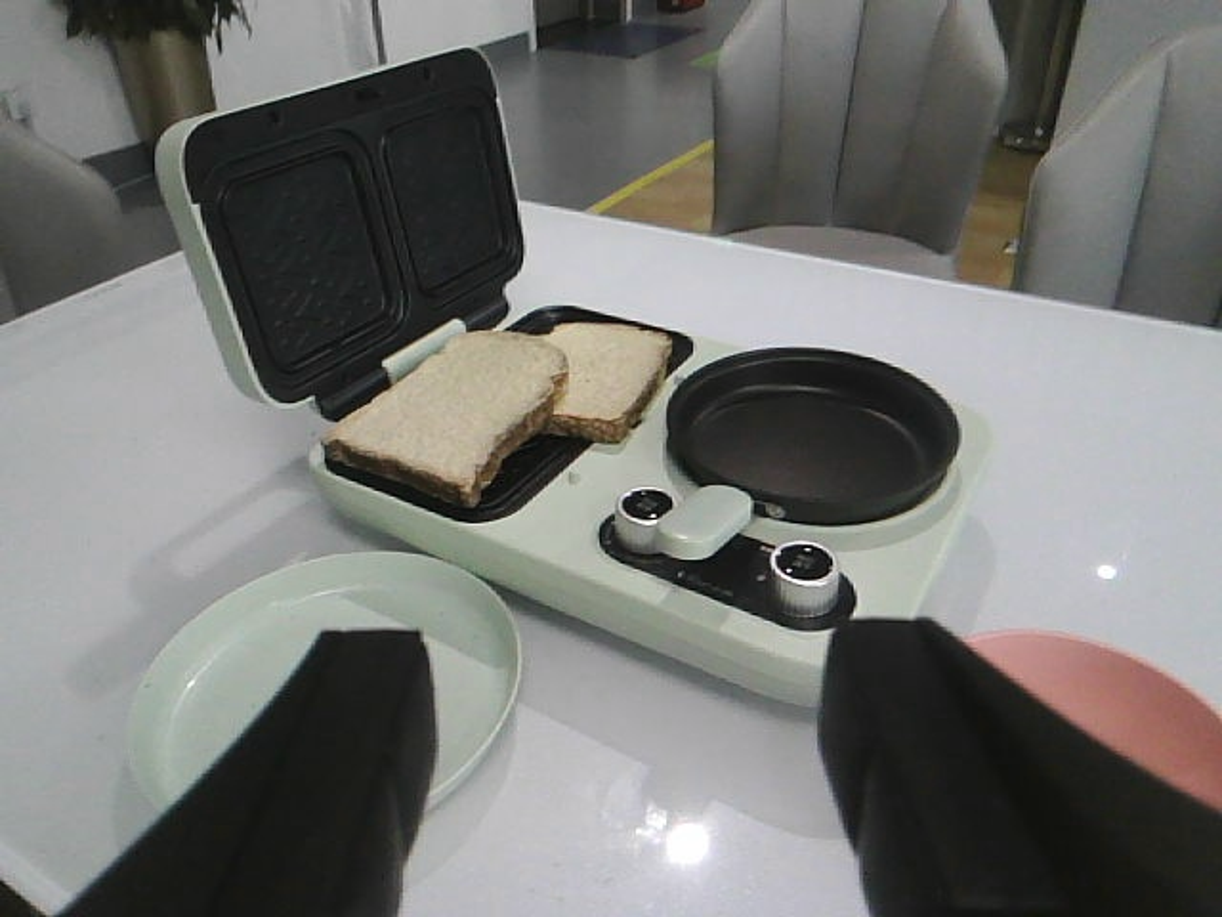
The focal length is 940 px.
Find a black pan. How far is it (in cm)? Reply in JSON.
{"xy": [833, 438], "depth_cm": 56.5}
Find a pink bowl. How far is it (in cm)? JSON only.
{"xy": [1114, 696], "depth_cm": 41.1}
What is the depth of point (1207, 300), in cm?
117.3
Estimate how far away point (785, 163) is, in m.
1.757
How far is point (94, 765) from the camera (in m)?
0.447
